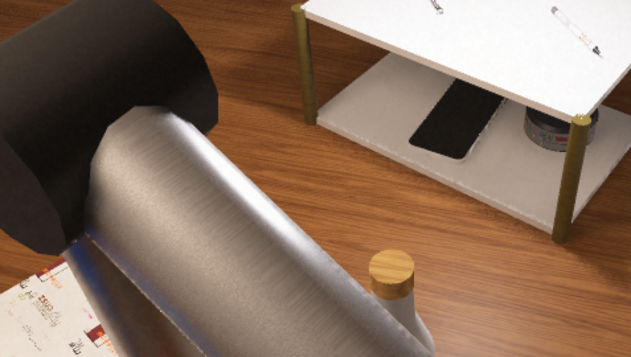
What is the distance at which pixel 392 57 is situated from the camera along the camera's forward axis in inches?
42.76

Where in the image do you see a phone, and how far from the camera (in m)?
[457, 122], 0.962 m

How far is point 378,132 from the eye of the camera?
0.973 meters

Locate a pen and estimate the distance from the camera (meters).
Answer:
(576, 31), 0.818 meters

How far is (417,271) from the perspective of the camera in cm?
82.1

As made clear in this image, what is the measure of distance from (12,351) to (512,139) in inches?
22.72

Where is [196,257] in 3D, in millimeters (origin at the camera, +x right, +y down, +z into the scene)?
(-46, 31, 317)

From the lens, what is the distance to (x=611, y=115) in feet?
3.151

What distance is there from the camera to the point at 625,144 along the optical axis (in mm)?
920

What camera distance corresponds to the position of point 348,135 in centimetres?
98.0

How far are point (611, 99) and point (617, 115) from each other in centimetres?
4.5

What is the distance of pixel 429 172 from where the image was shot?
91.8 centimetres

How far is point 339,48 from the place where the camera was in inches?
44.42

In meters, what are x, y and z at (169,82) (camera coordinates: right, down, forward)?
(-0.062, -0.041, 0.353)
